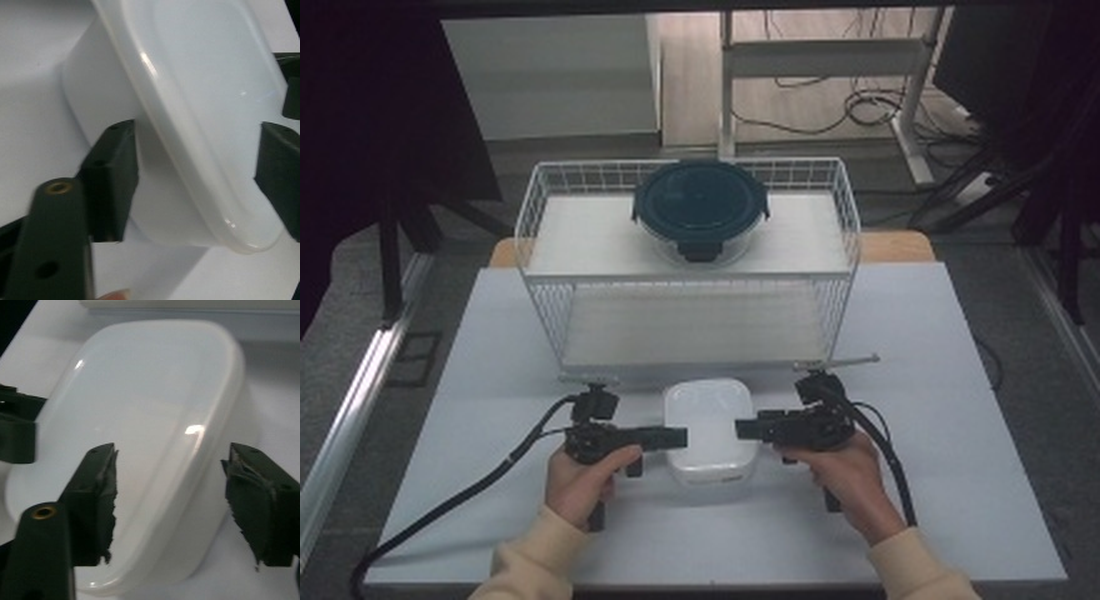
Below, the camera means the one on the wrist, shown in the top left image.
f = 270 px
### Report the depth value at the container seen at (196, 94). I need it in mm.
About 102mm.

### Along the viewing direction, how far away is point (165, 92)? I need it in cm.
About 9.1cm.

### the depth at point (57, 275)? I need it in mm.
About 47mm.

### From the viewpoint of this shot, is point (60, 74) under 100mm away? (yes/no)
No.

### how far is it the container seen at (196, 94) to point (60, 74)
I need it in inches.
About 3.0in.

